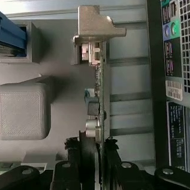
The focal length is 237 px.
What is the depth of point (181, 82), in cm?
21.6
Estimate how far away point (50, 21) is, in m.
0.257
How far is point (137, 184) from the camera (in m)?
0.090
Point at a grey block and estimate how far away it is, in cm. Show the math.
Location: (22, 109)
Endpoints: (21, 82), (21, 139)
Size in the image = 139 − 82 = 57 px
Actual size ≈ 3.0 cm
Depth = focal length × actual size / size in the image = 237 × 3.0 / 57 = 12.5 cm
